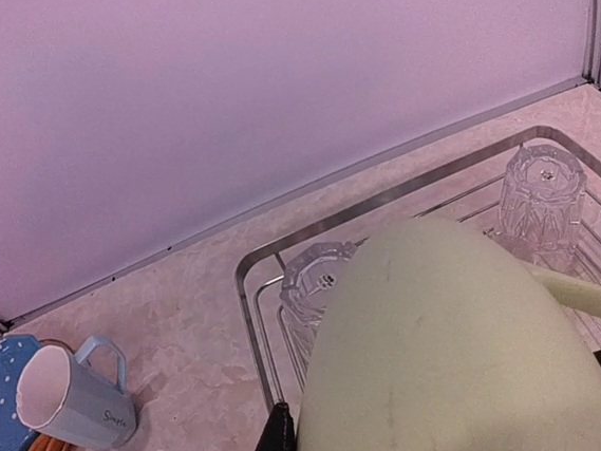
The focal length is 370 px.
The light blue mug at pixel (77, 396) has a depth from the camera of twenty-five centimetres.
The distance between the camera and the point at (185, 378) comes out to thirty-five centimetres.
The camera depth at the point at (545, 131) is twenty-eight centimetres.
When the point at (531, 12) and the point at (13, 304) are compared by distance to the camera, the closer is the point at (531, 12).
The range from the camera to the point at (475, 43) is forty-four centimetres.
